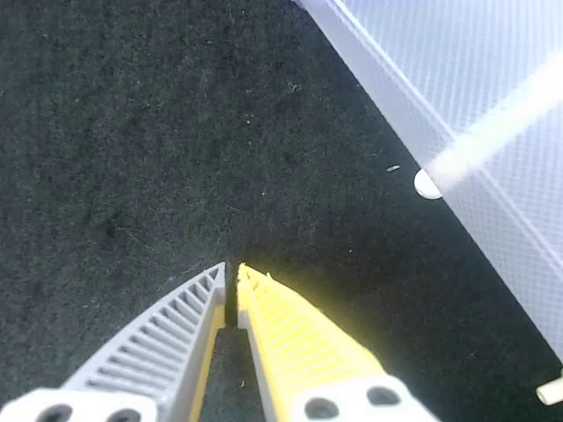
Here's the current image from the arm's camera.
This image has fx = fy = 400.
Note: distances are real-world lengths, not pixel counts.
**Work out how far point column 292, row 301 is from point column 336, row 225. Use a full sentence.**
The distance separating point column 292, row 301 and point column 336, row 225 is roughly 4.0 centimeters.

**Work out how far point column 436, row 383 is from point column 216, row 20. Use a full sentence.**
The distance separating point column 436, row 383 and point column 216, row 20 is roughly 14.4 centimeters.

**Work out how far point column 54, row 279 is from point column 322, row 176. Use a full sentence.**
The distance separating point column 54, row 279 and point column 322, row 176 is roughly 9.8 centimeters.

**How far does the camera sit from point column 436, row 383? Use a full sentence.**
The range from the camera to point column 436, row 383 is 13.1 centimeters.

**I'd like the distance from the camera to point column 54, row 279. Use a full sentence.**
The distance from the camera to point column 54, row 279 comes out to 13.6 centimeters.

**What is the distance between the camera and point column 322, row 176? Use a full sentence.**
Looking through the camera, point column 322, row 176 is about 13.7 centimeters away.

**So how far away from us is point column 216, row 20 in this picture? Use a full sentence.**
In this image, the depth of point column 216, row 20 is roughly 14.3 centimeters.

